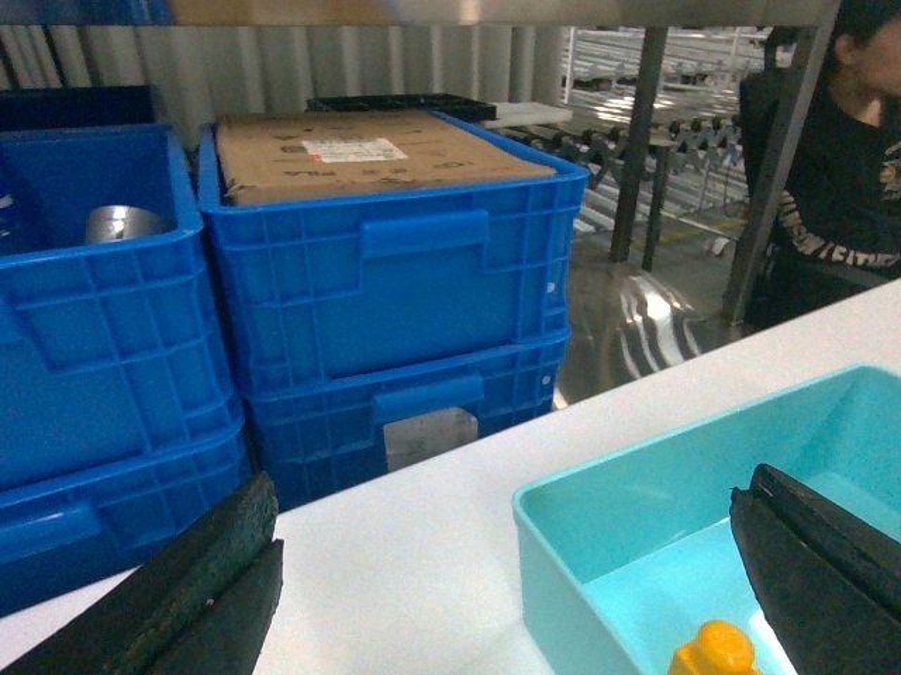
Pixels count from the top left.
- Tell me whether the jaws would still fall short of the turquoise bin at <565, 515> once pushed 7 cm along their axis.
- Yes.
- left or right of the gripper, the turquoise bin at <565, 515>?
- The turquoise bin at <565, 515>? right.
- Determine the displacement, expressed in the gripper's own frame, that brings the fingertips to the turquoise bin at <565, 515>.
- Shift 5.1 cm right, 17.9 cm down and 16.1 cm forward.
